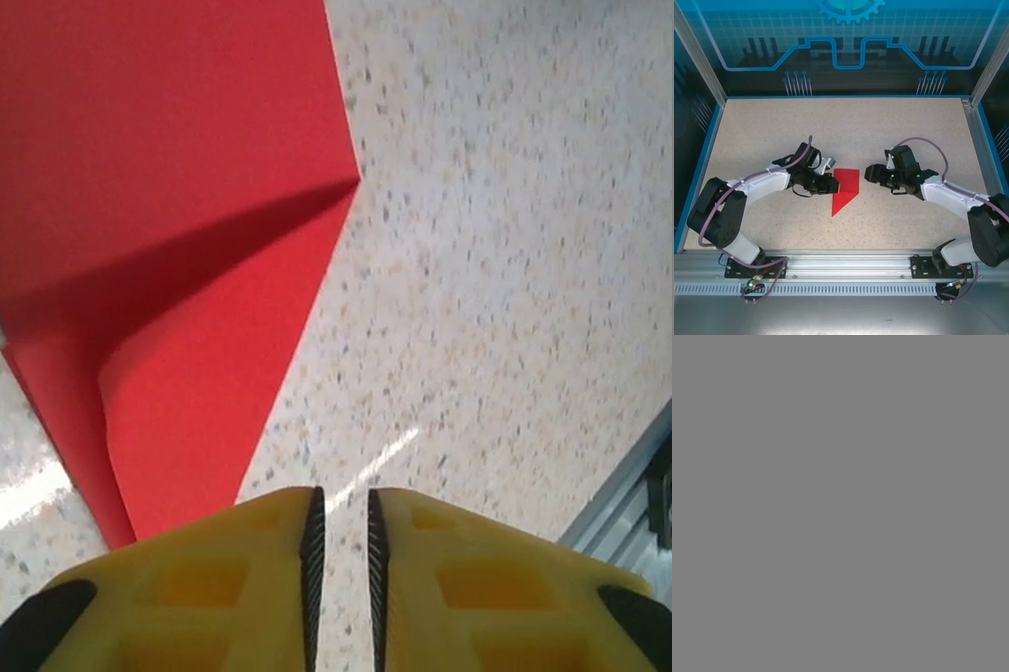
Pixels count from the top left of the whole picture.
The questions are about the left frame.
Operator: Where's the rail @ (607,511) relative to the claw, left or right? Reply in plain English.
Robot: To grasp the rail @ (607,511), the jaws have to slide right.
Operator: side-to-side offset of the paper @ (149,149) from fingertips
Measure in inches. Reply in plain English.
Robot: To line the gripper up with the paper @ (149,149), it needs to move 1.7 in to the left.
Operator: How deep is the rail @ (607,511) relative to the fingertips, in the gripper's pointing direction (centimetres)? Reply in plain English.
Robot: The fingertips would draw level with the rail @ (607,511) after a forward move of 17.7 cm.
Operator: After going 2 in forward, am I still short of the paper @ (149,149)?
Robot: yes
